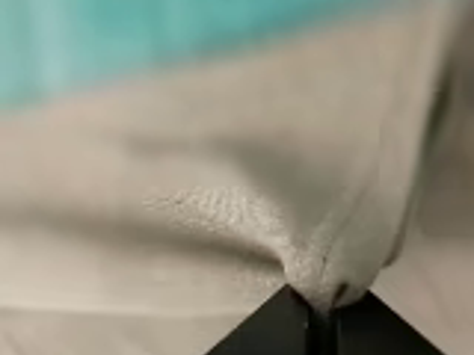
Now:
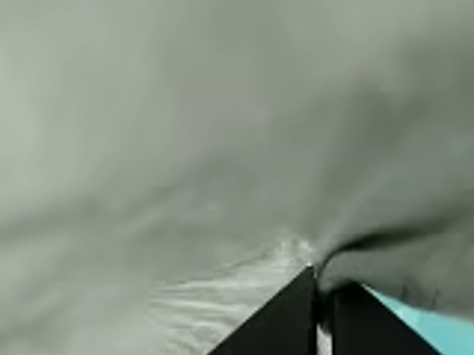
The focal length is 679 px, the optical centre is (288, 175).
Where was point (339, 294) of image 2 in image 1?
on the gripper
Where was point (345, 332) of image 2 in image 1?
on the gripper
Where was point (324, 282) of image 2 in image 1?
on the gripper
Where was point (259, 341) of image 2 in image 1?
on the gripper
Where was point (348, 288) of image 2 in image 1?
on the gripper
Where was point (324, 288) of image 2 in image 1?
on the gripper
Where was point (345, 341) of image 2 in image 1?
on the gripper
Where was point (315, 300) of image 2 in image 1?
on the gripper
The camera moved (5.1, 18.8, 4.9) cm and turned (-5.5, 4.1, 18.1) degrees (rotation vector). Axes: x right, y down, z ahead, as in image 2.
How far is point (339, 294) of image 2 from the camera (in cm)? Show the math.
Same point in image 1: it moves with the camera, so can't triangulate
Estimated depth ≈ 14.3 cm
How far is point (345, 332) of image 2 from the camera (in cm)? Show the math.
Same point in image 1: it moves with the camera, so can't triangulate
Estimated depth ≈ 12.6 cm
